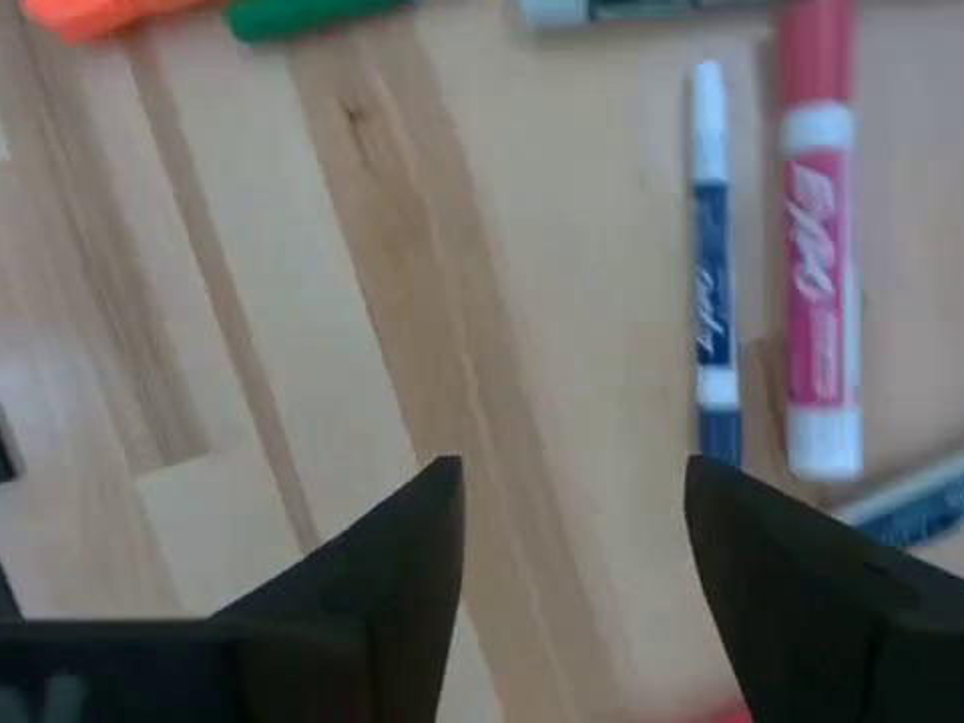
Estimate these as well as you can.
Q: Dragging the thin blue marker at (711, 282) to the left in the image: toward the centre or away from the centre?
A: toward the centre
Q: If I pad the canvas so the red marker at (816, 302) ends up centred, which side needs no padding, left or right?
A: left
